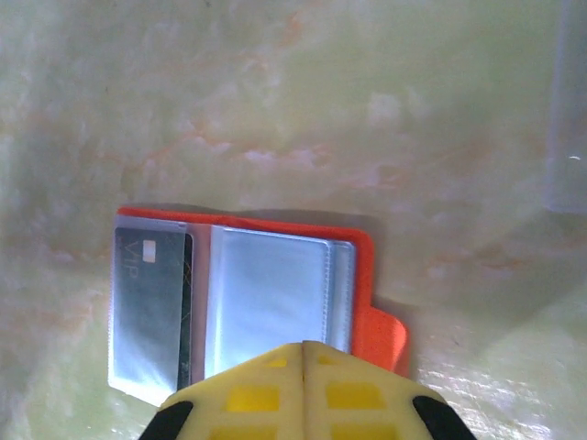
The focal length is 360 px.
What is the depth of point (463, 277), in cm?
13.2
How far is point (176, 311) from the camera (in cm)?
17.8
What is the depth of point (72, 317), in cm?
22.4
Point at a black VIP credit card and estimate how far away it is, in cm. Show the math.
Pixel: (151, 289)
Edges: (149, 386), (153, 231)
Apparent size = √((153 - 149)² + (386 - 231)²) = 155 px
True size ≈ 8.3 cm
Distance from the camera = focal length × true size / apparent size = 360 × 8.3 / 155 = 19.3 cm
